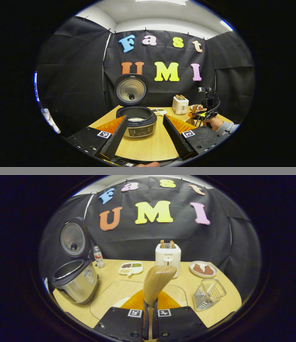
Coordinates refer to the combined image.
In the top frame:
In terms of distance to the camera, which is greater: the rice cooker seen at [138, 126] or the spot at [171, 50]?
I'd go with the spot at [171, 50].
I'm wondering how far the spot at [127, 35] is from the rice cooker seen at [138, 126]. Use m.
Somewhere around 1.290 metres.
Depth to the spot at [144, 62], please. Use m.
It's about 0.933 metres away.
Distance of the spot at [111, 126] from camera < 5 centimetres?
No.
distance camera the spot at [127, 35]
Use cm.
It's roughly 91.0 centimetres from the lens.
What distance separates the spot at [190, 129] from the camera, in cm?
It's 7.6 centimetres away.
